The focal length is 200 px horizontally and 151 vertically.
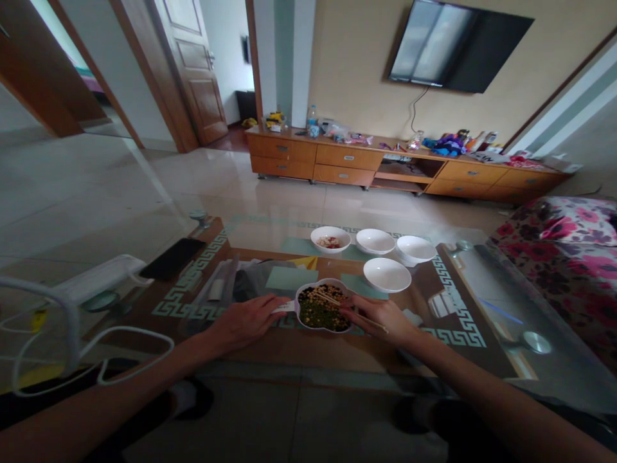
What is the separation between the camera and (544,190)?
1655 mm

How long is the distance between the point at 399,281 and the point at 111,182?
222.2 centimetres

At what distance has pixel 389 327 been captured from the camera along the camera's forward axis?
32.4cm

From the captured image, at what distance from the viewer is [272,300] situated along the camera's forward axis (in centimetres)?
39.8

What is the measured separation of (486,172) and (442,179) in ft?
1.11

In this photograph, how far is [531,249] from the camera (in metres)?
0.92

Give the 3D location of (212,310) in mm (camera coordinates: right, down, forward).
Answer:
(-198, 217, 432)

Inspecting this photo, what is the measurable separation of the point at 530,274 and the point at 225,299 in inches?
55.58

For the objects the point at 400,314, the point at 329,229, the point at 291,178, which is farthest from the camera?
the point at 291,178

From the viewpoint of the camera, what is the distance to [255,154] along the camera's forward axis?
1612 mm

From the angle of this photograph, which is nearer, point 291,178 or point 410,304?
point 410,304

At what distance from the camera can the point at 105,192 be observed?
152.1 centimetres

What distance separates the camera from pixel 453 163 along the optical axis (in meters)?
1.53

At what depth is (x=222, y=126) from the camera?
289.9cm

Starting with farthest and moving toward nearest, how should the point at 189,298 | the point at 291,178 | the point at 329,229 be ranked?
the point at 291,178
the point at 189,298
the point at 329,229

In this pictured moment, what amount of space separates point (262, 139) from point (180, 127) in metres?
1.16

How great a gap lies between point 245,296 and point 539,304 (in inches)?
52.60

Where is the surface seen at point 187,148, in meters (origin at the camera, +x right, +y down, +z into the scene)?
(-1.289, -1.176, 2.268)

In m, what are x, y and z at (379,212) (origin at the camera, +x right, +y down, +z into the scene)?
(0.680, -0.240, 1.858)

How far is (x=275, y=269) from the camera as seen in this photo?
522 mm

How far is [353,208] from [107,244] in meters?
1.74

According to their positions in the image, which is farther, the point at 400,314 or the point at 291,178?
the point at 291,178

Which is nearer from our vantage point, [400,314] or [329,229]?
[400,314]
